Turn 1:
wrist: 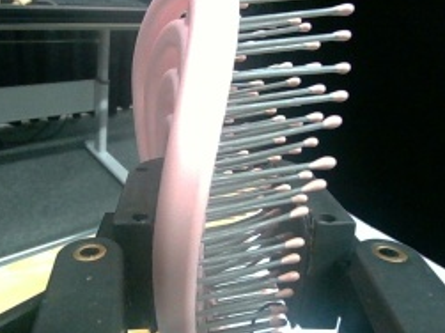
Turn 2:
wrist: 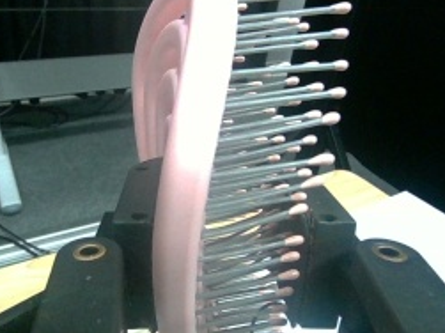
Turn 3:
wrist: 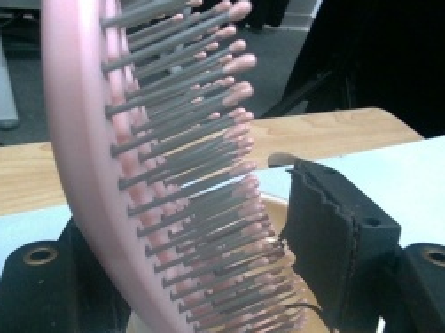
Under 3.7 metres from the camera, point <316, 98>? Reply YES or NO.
YES
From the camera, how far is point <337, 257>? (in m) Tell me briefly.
Roughly 0.08 metres from the viewpoint.
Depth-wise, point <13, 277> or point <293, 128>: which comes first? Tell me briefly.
Closer: point <13, 277>
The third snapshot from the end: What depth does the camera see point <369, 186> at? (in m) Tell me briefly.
Maybe 1.19 metres.
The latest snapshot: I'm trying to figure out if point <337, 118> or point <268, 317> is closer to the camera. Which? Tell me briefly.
Point <268, 317>, by the look of it.
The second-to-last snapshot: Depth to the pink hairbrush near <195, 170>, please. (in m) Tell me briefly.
0.07 metres.
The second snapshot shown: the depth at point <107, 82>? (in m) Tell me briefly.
1.61 metres from the camera.
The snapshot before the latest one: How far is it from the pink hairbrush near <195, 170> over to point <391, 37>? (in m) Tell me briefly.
About 1.26 metres apart.
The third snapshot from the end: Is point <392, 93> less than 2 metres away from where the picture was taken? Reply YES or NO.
YES
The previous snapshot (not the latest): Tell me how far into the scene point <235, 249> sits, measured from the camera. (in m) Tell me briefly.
It's roughly 0.08 metres from the lens.
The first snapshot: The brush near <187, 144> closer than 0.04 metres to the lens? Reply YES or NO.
NO
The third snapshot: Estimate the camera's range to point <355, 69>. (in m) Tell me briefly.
It's 1.41 metres away.
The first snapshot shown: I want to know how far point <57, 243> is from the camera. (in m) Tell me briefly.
That's 1.33 metres.
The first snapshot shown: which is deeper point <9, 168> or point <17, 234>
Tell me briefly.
Probably point <9, 168>.
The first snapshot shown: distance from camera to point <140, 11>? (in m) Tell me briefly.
Roughly 1.13 metres.
